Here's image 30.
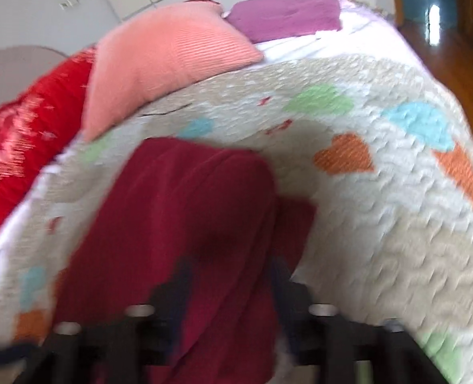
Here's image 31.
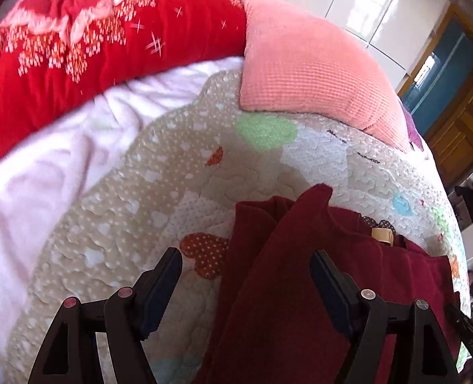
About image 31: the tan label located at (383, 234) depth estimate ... 204 millimetres
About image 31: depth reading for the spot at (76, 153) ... 186 millimetres
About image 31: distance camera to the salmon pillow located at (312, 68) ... 261 millimetres
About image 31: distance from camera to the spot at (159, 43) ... 247 millimetres
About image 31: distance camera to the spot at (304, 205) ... 170 millimetres
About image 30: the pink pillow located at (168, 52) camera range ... 408 millimetres
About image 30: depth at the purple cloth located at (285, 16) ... 532 millimetres
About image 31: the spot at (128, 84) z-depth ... 290 millimetres
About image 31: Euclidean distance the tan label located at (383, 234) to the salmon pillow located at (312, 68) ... 254 millimetres
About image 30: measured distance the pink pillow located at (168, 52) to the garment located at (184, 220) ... 378 millimetres
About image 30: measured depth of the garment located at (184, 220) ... 183 millimetres
